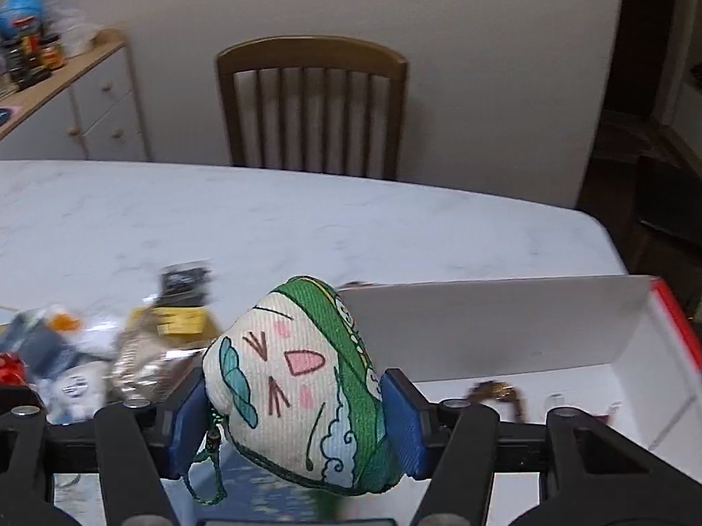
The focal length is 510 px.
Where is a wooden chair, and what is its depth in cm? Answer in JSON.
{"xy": [312, 105], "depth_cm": 120.9}
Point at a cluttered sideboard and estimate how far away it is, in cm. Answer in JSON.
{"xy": [58, 92], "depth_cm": 97.3}
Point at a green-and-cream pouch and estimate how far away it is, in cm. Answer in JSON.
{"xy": [302, 389], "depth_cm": 12.3}
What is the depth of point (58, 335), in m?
0.426
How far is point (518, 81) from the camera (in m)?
1.141
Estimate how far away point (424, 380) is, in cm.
40.5
